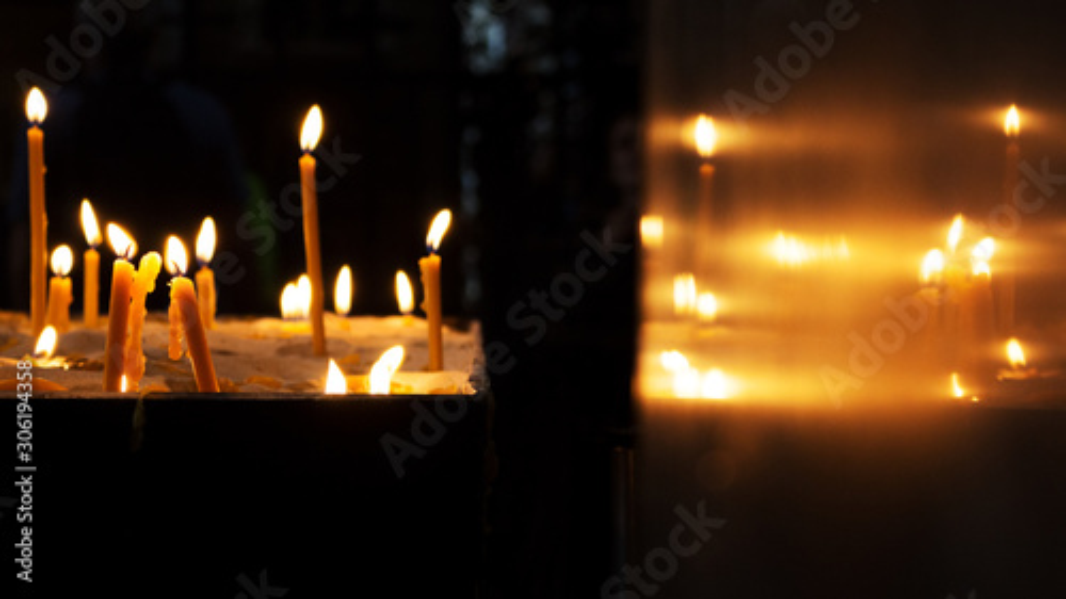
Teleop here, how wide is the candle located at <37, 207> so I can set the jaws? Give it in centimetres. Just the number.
0.8

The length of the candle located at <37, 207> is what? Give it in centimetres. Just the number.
15.5

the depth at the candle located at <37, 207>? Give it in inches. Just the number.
40.6

